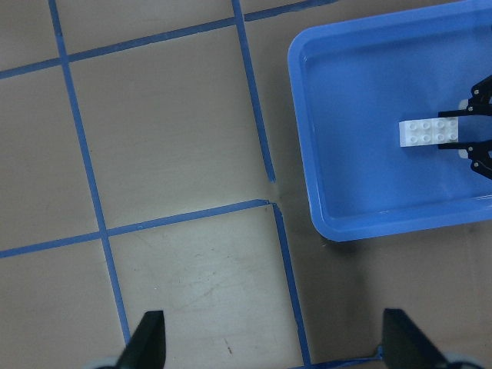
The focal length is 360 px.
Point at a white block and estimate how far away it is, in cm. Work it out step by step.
Position in the image: (433, 131)
Endpoints: (399, 134), (457, 129)
Apparent span = sqrt((457 - 399)**2 + (134 - 129)**2) = 58 px
Actual span ~ 6.9 cm
Depth = focal length * actual span / apparent span = 360 * 6.9 / 58 = 42.8 cm
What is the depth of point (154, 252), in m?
0.488
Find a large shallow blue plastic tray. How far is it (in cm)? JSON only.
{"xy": [366, 74], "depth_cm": 45.9}
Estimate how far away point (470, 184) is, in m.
0.464
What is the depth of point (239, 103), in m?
0.469
